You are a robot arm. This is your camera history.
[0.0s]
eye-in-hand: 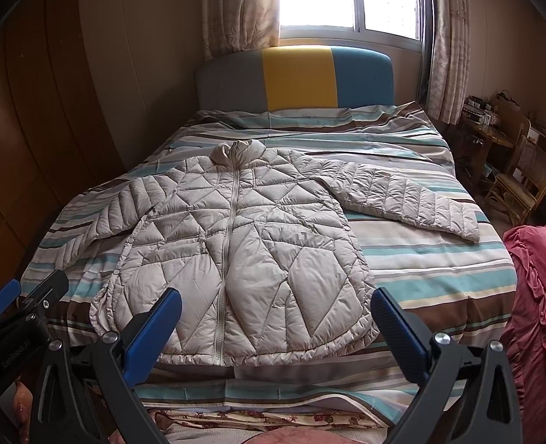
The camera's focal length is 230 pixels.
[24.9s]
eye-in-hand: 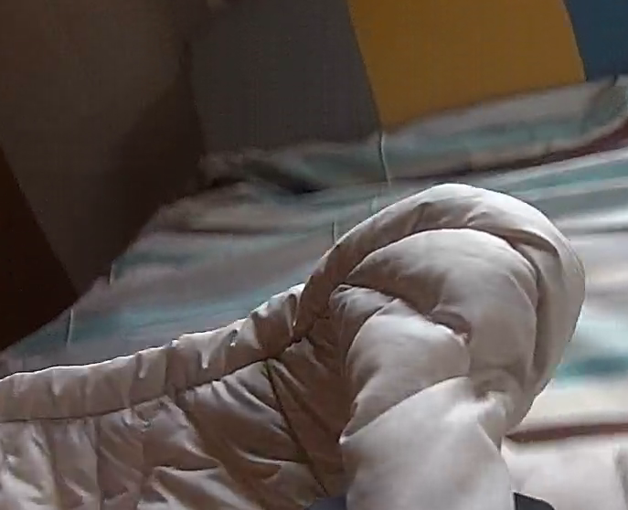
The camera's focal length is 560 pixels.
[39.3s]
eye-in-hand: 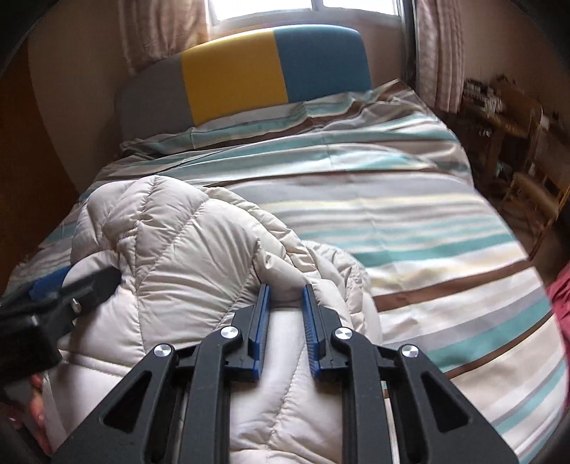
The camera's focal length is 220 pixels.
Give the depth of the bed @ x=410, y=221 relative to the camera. 24.1 centimetres
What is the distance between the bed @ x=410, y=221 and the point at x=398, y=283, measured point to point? 9.3 centimetres
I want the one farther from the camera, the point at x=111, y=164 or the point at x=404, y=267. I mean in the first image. the point at x=111, y=164
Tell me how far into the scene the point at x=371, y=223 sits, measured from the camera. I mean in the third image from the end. 45.4 centimetres
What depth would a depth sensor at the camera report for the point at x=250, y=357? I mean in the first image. 25.7 centimetres
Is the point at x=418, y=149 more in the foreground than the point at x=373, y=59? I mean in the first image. yep
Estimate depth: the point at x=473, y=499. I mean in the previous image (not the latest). 7.7 centimetres
